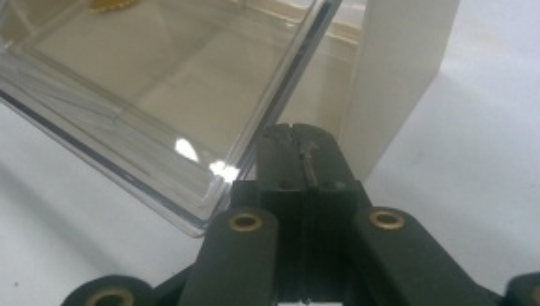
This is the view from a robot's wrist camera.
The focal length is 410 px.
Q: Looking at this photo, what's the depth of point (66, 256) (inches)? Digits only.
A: 7.4
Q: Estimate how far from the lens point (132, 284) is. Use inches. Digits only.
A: 2.4
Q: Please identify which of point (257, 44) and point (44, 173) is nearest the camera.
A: point (44, 173)
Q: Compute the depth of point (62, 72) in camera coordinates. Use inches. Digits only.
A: 10.3
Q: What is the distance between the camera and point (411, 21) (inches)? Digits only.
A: 5.9
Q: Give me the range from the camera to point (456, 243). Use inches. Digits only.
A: 6.8
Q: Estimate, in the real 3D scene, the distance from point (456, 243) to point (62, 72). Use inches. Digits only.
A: 9.8
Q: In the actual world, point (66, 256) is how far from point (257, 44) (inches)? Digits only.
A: 6.4
